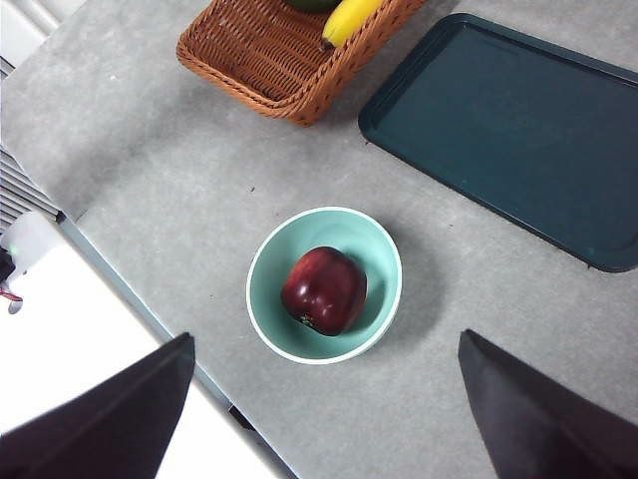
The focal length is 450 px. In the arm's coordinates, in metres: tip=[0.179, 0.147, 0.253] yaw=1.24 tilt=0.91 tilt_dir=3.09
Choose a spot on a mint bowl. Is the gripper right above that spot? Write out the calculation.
Mint bowl: pixel (384, 261)
Going straight down, the gripper lands at: (434, 428)
Gap right in the image: about -0.024 m
Gap up in the image: about 0.121 m
Image right, in the arm's axes = (cos(yaw), sin(yaw)) = (cos(1.24), sin(1.24)) = (0.325, 0.946)
Image up, in the arm's axes = (-sin(yaw), cos(yaw)) = (-0.946, 0.325)
Move = gap right * image right + gap up * image up = -0.024 * (0.325, 0.946) + 0.121 * (-0.946, 0.325) = (-0.122, 0.017) m
Target = tip + move = (0.179, 0.147) + (-0.122, 0.017) = (0.057, 0.164) m
Length of the move = sqrt((-0.122)^2 + 0.017^2) = 0.123 m
Lined up (within 0.02 m)? 0.123 >= 0.02, so no
